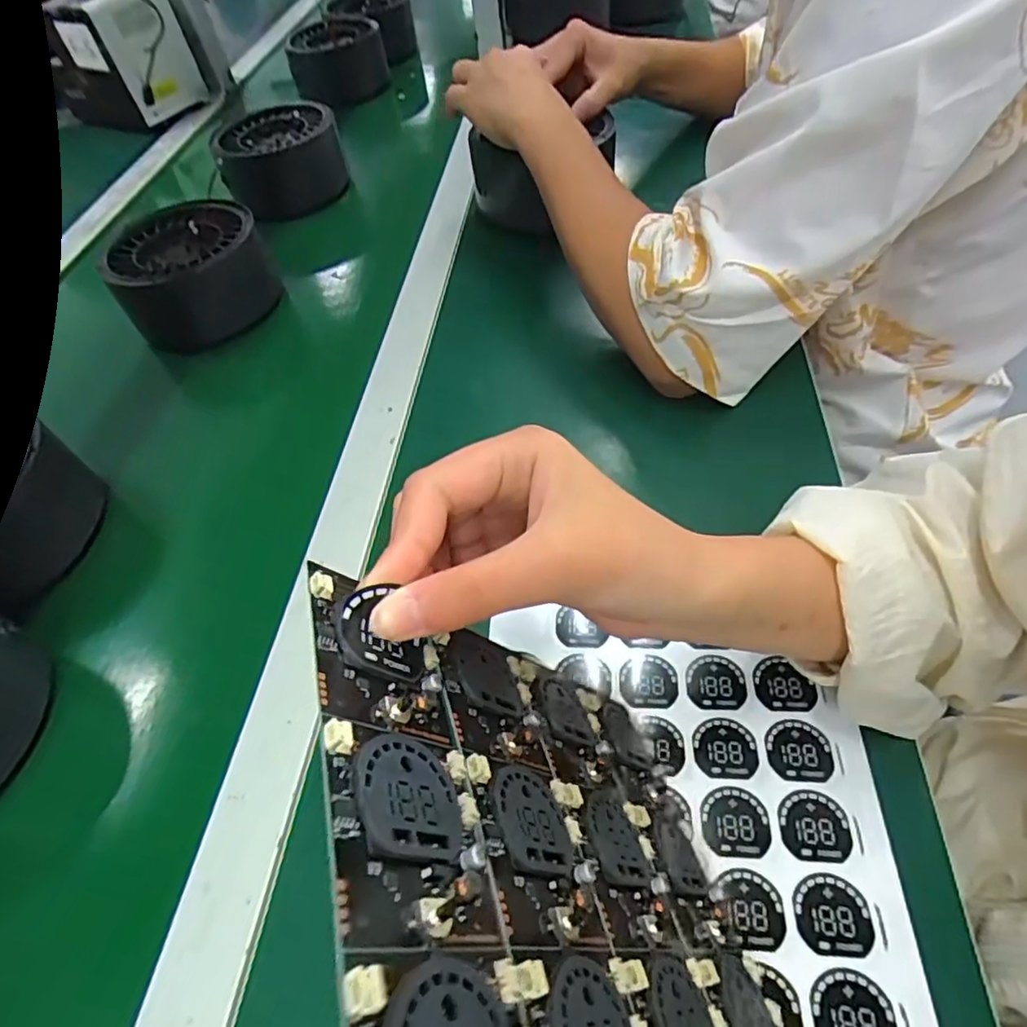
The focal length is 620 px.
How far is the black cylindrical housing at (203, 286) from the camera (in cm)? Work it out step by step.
Opposite edges: (122, 310), (262, 239)
Real size ≈ 14.9 cm
Size in pixels = √((262 - 122)² + (310 - 239)²) = 157 px
Distance from the camera = focal length × real size / size in pixels = 620 × 14.9 / 157 = 58.8 cm
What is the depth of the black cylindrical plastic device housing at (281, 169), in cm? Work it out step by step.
Opposite edges: (222, 180), (341, 146)
Real size ≈ 14.3 cm
Size in pixels = √((341 - 222)² + (180 - 146)²) = 124 px
Distance from the camera = focal length × real size / size in pixels = 620 × 14.3 / 124 = 71.5 cm
